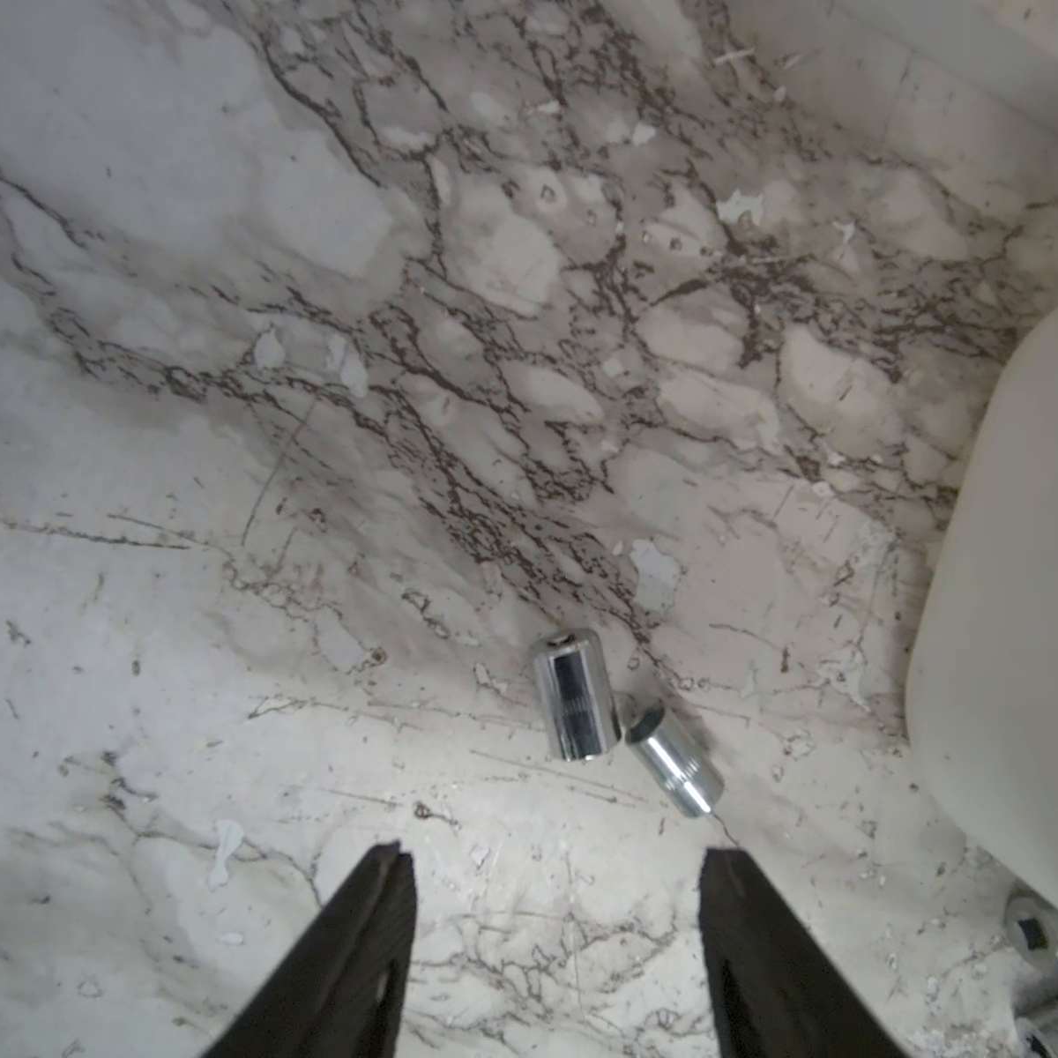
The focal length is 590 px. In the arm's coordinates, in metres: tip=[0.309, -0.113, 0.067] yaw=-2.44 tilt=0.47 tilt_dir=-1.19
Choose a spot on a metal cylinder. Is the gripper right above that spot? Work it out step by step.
Metal cylinder: pixel (567, 659)
Spot straight below the gripper: (518, 743)
Gap right in the image ≈ 0.010 m
Gap up in the image ≈ 0.023 m
Image right, in the arm's axes = (cos(yaw), sin(yaw)) = (cos(-2.44), sin(-2.44)) = (-0.764, -0.645)
Image up, in the arm's axes = (-sin(yaw), cos(yaw)) = (0.645, -0.764)
Move = gap right × image right + gap up × image up = 0.010 × (-0.764, -0.645) + 0.023 × (0.645, -0.764) = (0.007, -0.024) m
Goal = tip + move = (0.309, -0.113) + (0.007, -0.024) = (0.316, -0.137) m
Distance to move = √(0.007² + (-0.024)²) = 0.025 m
Lined up (within 0.02 m)? 0.025 ≥ 0.02, so no
